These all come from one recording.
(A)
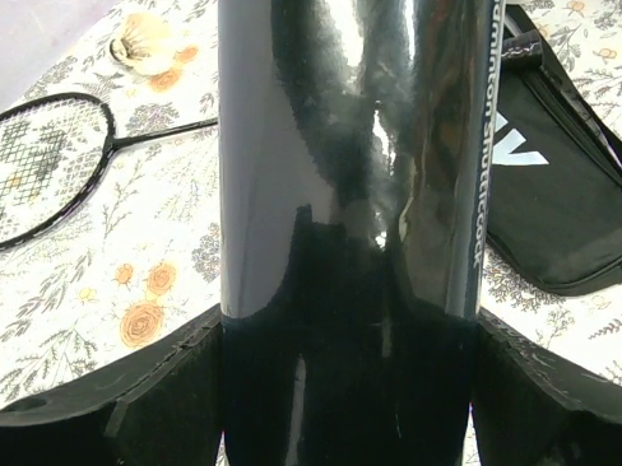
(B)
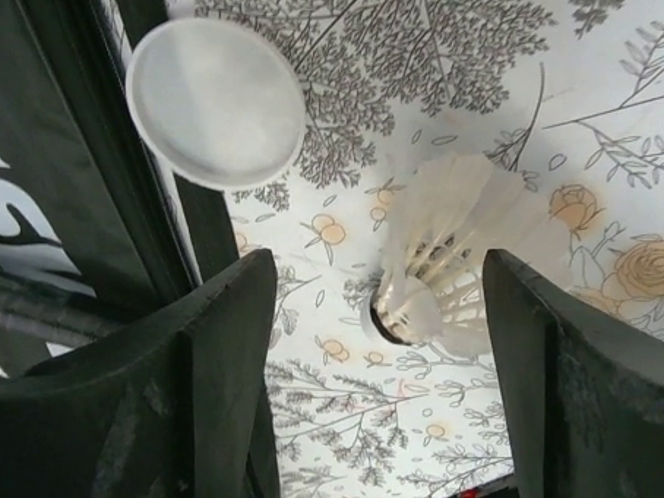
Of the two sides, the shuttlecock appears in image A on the left.
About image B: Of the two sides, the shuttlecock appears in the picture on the right.
